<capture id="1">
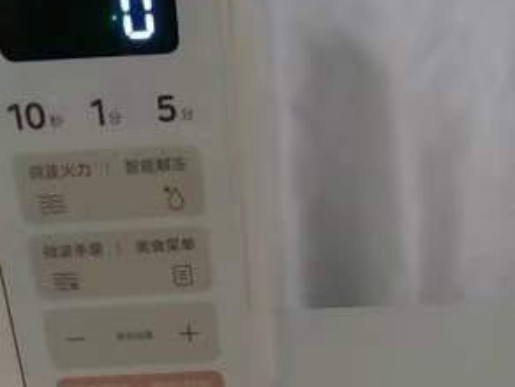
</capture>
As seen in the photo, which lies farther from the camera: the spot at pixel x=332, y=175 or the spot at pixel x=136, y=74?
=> The spot at pixel x=332, y=175.
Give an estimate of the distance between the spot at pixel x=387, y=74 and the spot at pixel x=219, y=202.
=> Approx. 35.7 cm.
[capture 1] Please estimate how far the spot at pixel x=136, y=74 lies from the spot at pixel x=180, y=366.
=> Approx. 9.9 cm.
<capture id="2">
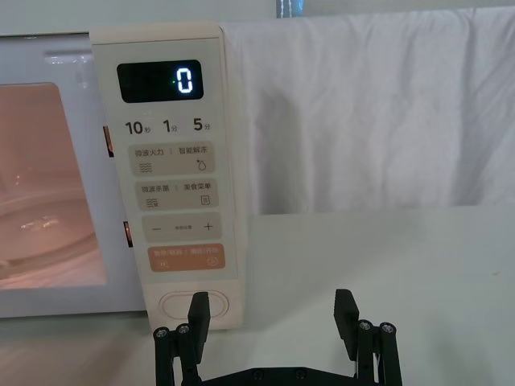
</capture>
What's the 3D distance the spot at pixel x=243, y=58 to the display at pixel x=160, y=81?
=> Approx. 35.1 cm.
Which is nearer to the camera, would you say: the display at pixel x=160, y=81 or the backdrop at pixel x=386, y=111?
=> The display.
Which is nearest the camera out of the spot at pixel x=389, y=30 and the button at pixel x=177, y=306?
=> The button at pixel x=177, y=306.
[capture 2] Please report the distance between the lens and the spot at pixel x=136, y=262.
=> Approx. 24.6 cm.
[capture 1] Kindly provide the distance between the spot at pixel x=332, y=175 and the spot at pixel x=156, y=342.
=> Approx. 35.5 cm.
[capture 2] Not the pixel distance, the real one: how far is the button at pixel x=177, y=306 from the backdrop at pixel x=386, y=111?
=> Approx. 46.8 cm.
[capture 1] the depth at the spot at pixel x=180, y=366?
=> Approx. 23.9 cm.
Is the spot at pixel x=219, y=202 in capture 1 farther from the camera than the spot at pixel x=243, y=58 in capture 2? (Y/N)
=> N.
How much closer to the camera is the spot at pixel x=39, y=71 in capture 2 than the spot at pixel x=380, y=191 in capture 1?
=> 37.6 cm.
